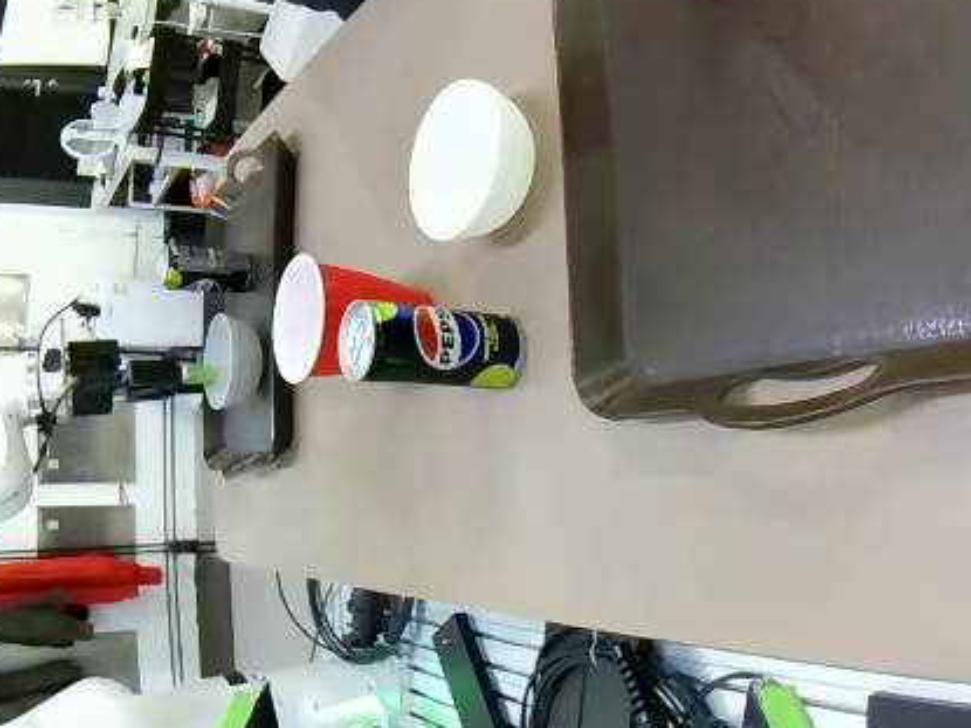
Grasp planning: width of the can at (x=387, y=340)? No need to be exact. The physical width of the can at (x=387, y=340) comes out to 5cm.
What's the physical length of the can at (x=387, y=340)? No need to be exact. In the real world, the longest dimension of the can at (x=387, y=340) is about 12cm.
What distance separates the can at (x=387, y=340) from the white bowl at (x=476, y=146)? No need to be exact. The segment joining the can at (x=387, y=340) and the white bowl at (x=476, y=146) has a length of 15cm.
